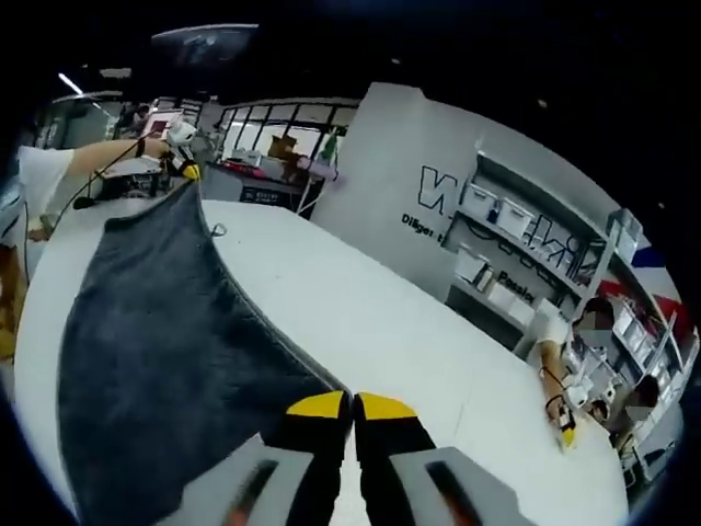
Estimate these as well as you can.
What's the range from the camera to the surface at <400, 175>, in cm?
~255.3 cm
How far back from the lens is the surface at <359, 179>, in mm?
~2732 mm
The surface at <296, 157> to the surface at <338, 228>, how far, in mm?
~1136 mm
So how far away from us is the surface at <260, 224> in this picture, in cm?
~85.1 cm
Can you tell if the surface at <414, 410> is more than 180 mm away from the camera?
yes
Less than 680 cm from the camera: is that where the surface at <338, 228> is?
yes
